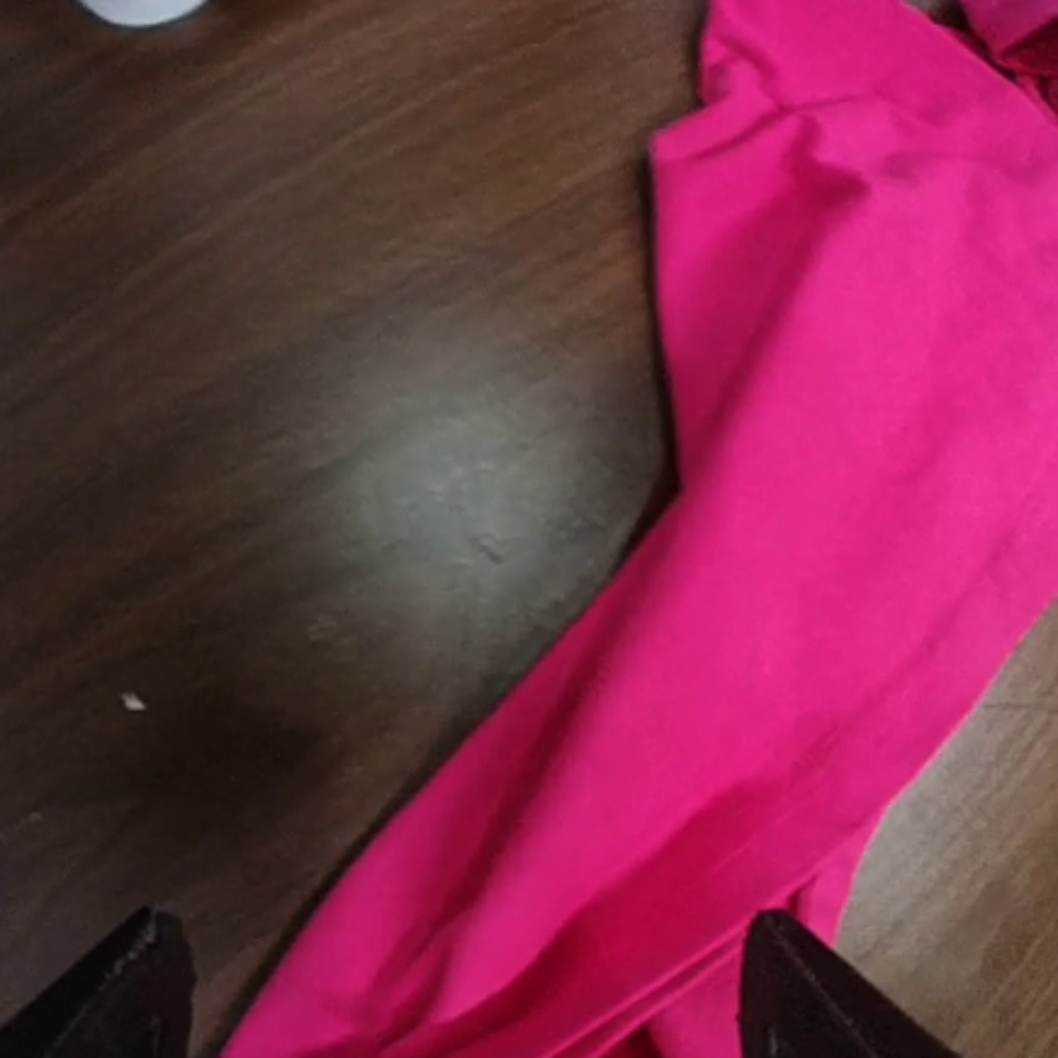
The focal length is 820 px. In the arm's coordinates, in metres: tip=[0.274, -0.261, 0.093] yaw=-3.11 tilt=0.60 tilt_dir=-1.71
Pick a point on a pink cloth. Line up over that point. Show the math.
Pink cloth: pixel (935, 329)
Where the gripper would land: (422, 838)
Gap right in the picture ~ 0.126 m
Gap up in the picture ~ 0.119 m
Picture right, in the arm's axes = (cos(yaw), sin(yaw)) = (cos(-3.11), sin(-3.11)) = (-1.000, -0.032)
Picture up, in the arm's axes = (-sin(yaw), cos(yaw)) = (0.032, -1.000)
Move = gap right * picture right + gap up * picture up = 0.126 * (-1.000, -0.032) + 0.119 * (0.032, -1.000) = (-0.122, -0.123) m
New position = tip + move = (0.274, -0.261) + (-0.122, -0.123) = (0.152, -0.384) m
Distance to move = sqrt((-0.122)**2 + (-0.123)**2) = 0.173 m
Lined up before moving (within 0.02 m)? 0.173 >= 0.02, so no
